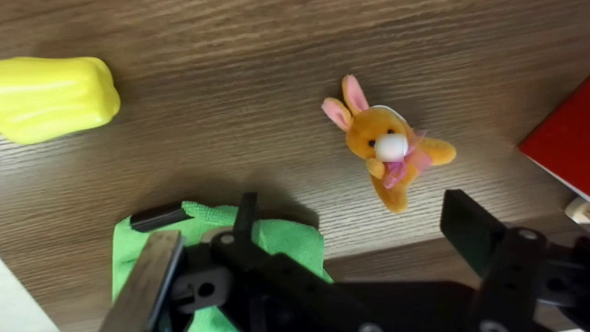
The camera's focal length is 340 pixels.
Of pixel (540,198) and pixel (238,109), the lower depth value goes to pixel (238,109).
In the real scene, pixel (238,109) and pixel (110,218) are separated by 0.14 meters, point to point.
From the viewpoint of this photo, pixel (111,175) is 0.24 meters away.
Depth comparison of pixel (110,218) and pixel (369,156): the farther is pixel (110,218).
